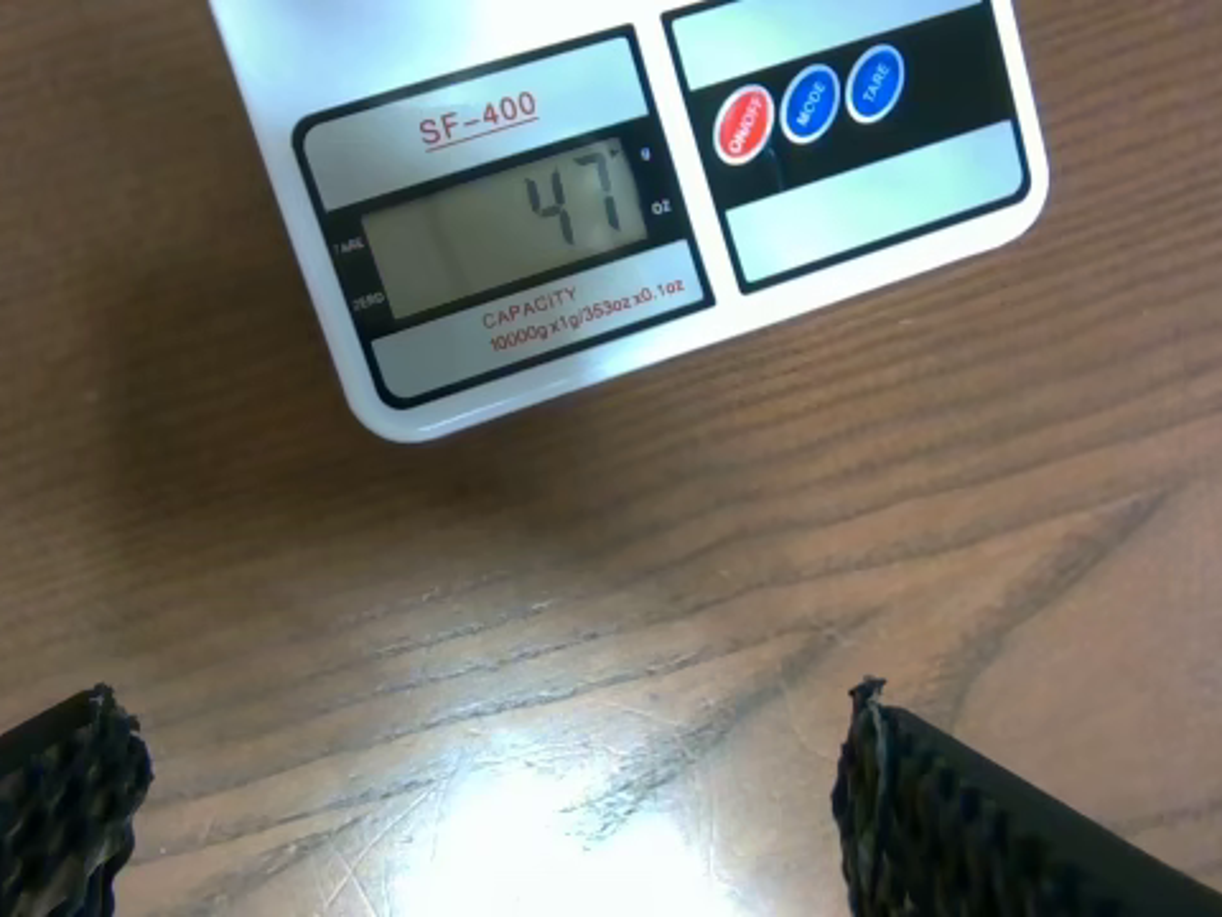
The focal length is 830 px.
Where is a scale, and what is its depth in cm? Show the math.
Position in the image: (602, 179)
Opposite edges: (286, 220), (1032, 220)
Apparent size = 1032 − 286 = 746 px
Actual size ≈ 15.0 cm
Distance = focal length × actual size / apparent size = 830 × 15.0 / 746 = 16.7 cm
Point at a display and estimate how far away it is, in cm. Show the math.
Position in the image: (551, 212)
Opposite edges: (377, 269), (636, 184)
Apparent size = √((636 − 377)² + (269 − 184)²) = 273 px
Actual size ≈ 5.1 cm
Distance = focal length × actual size / apparent size = 830 × 5.1 / 273 = 15.5 cm
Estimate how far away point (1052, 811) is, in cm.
7.3
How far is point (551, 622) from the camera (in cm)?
16.9
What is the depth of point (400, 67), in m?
0.148
